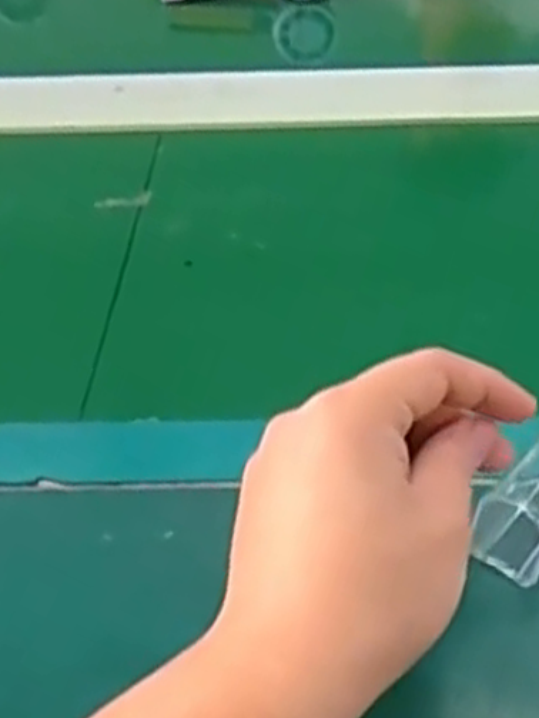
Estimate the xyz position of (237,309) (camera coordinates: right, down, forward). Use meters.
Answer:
(-0.017, -0.027, 0.606)

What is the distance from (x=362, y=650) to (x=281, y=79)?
1.942 ft

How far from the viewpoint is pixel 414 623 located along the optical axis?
1.057 ft

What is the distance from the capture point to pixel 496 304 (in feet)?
2.078

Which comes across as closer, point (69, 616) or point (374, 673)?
point (374, 673)

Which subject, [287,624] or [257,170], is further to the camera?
[257,170]

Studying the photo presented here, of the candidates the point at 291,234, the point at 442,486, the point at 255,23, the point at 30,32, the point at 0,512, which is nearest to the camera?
the point at 442,486

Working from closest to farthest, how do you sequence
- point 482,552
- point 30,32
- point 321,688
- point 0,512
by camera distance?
point 321,688, point 482,552, point 0,512, point 30,32

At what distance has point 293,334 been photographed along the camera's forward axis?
0.602m

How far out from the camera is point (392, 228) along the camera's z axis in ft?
2.242

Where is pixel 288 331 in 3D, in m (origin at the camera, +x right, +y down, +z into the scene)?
(0.011, -0.015, 0.602)

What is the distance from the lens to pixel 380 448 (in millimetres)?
336

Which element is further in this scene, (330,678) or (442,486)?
(442,486)

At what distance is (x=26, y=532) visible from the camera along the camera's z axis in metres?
0.581

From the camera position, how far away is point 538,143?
0.726 meters

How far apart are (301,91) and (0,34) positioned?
38.9 cm

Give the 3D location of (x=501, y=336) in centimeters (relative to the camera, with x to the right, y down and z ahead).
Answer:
(13.3, -1.3, 61.5)

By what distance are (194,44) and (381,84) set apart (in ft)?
0.638

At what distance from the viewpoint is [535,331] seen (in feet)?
2.026

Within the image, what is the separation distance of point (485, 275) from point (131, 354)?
22.4 cm

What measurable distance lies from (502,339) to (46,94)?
0.386m

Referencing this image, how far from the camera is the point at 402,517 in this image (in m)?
0.324

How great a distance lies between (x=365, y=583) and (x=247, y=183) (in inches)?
16.73
